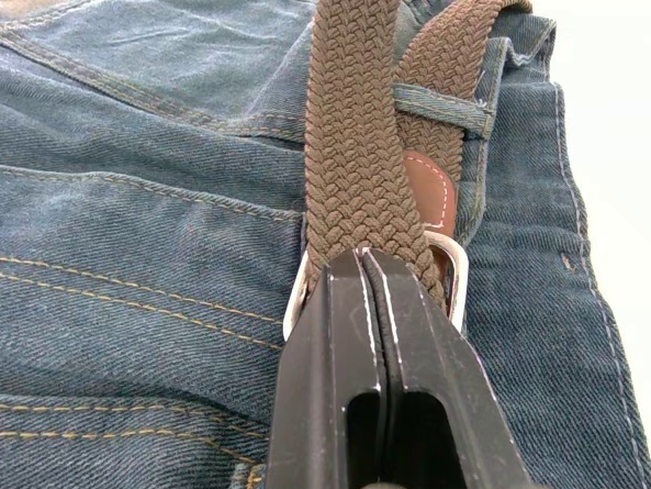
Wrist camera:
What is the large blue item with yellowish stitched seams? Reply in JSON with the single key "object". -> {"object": "jeans"}
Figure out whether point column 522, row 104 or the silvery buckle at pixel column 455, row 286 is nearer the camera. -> The silvery buckle at pixel column 455, row 286
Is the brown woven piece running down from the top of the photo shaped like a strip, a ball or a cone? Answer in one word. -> Strip
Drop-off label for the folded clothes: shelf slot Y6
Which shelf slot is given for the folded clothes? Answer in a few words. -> Slot Y6
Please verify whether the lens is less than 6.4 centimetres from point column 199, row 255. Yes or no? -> No
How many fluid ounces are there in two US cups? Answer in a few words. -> 16 fluid ounces
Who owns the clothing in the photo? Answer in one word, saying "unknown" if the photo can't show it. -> Unknown
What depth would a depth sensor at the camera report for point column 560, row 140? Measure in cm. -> ~15.8 centimetres
